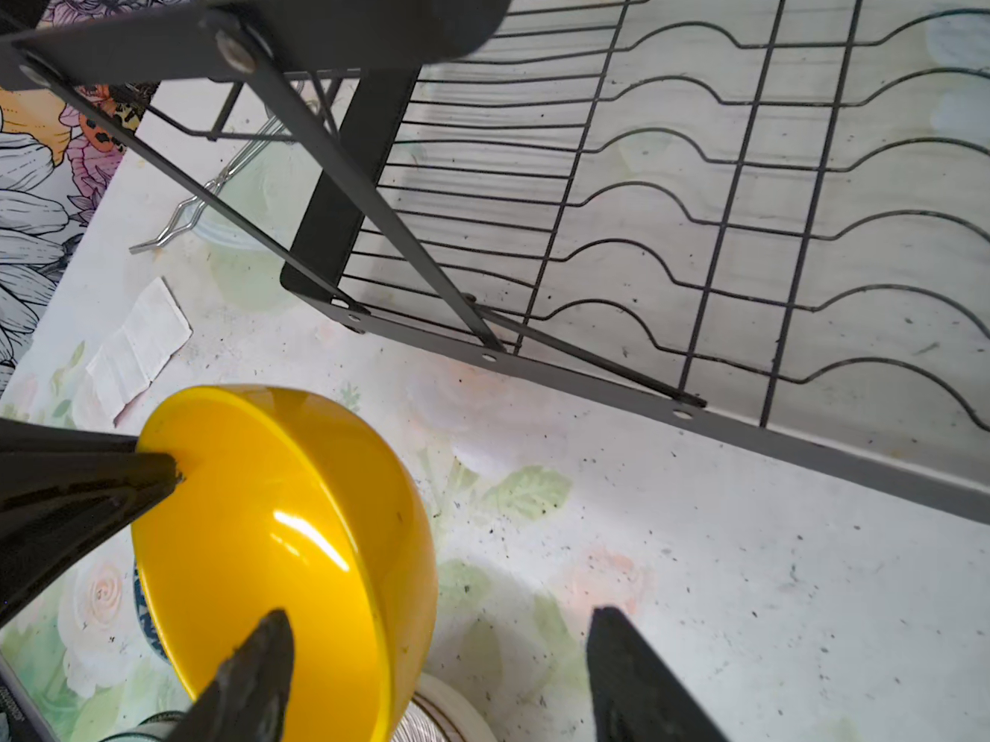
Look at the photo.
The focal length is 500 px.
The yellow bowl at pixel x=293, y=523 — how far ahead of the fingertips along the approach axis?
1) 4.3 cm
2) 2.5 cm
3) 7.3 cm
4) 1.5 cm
3
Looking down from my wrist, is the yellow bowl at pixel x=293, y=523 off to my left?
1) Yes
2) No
1
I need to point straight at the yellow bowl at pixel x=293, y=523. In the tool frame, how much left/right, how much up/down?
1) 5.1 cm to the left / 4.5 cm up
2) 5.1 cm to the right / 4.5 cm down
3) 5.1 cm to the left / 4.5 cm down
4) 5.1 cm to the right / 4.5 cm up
3
